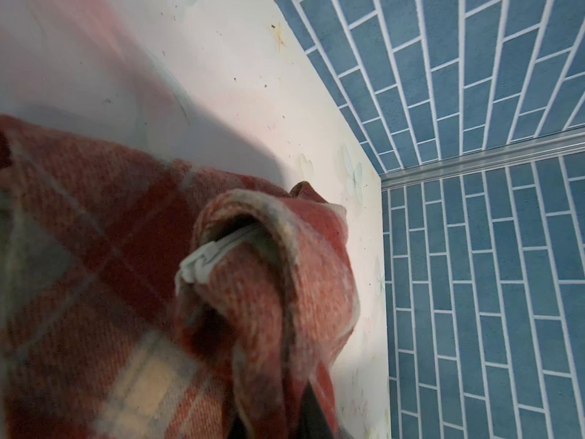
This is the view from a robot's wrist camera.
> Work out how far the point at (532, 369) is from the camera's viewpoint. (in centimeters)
47.5 cm
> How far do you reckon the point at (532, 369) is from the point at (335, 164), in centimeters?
52.7 cm
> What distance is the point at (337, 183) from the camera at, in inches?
15.3 in
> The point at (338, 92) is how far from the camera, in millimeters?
442 mm
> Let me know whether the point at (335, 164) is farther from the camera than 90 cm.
nope
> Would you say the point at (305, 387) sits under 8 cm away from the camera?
yep
